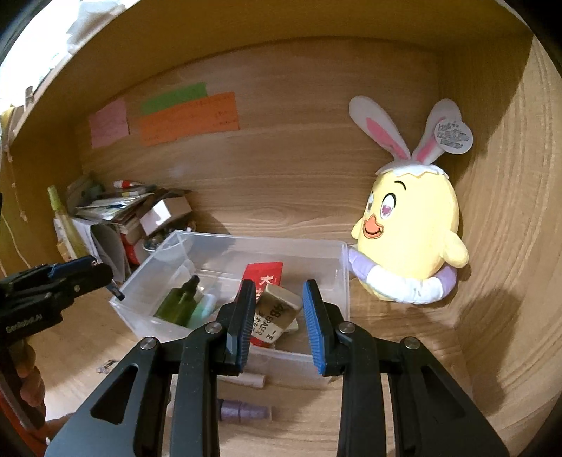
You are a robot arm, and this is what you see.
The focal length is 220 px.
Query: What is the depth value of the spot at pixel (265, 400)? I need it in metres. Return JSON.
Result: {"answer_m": 0.171}
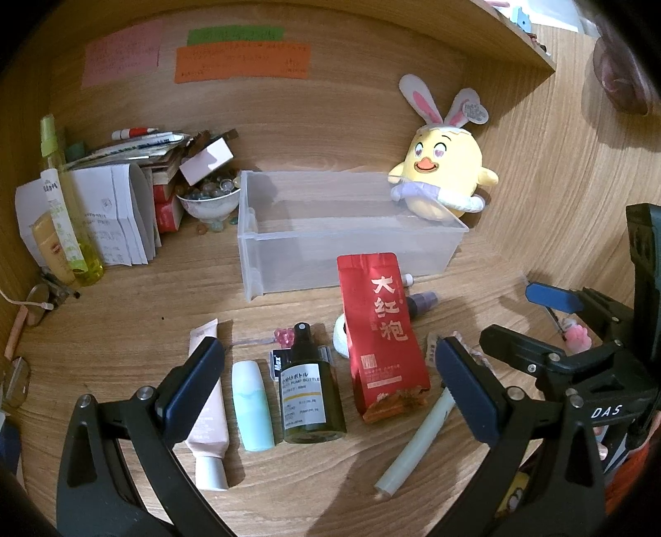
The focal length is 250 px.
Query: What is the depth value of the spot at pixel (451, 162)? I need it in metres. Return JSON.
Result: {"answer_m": 0.350}
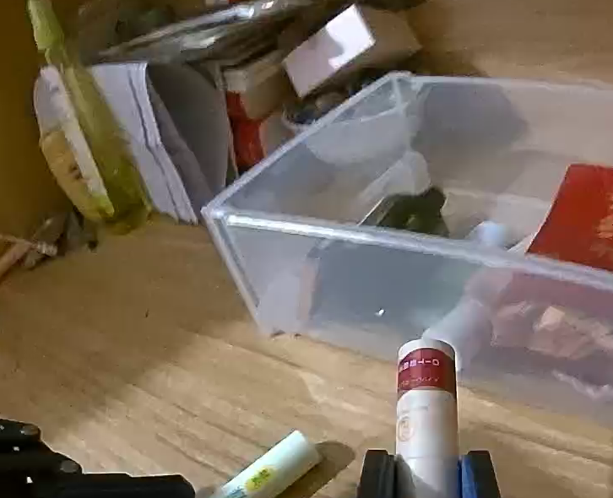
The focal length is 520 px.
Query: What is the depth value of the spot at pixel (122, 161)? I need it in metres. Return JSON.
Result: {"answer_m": 0.421}
